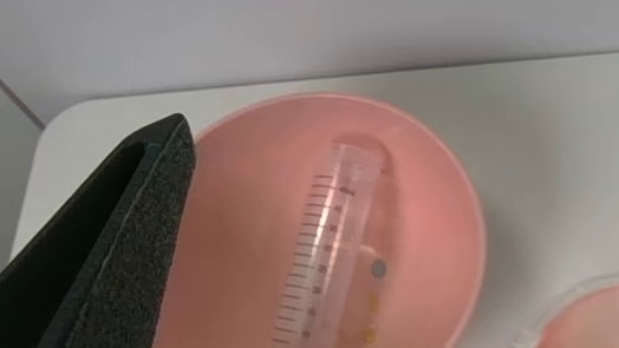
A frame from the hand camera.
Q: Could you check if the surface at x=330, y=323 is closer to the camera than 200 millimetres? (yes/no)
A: no
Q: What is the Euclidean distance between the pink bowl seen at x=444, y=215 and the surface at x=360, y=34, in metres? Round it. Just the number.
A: 0.12
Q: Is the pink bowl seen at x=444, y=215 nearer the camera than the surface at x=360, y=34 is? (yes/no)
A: yes
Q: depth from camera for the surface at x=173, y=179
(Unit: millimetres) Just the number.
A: 113
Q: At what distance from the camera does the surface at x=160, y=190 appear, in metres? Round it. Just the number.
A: 0.11
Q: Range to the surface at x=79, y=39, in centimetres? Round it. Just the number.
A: 43
